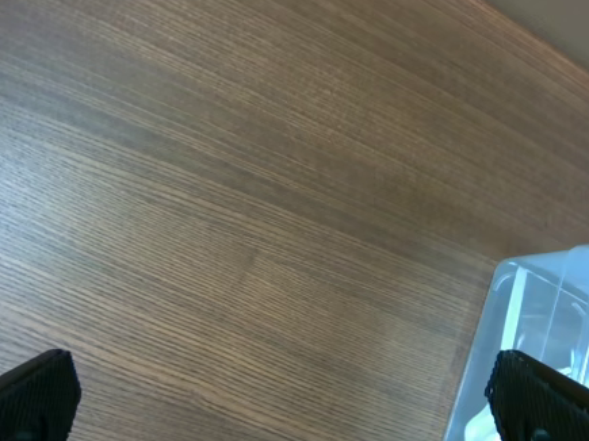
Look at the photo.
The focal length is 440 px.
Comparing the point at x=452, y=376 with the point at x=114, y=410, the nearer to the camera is the point at x=114, y=410.
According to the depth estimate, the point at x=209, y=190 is 27.9cm from the camera.
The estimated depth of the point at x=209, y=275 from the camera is 27.2cm.
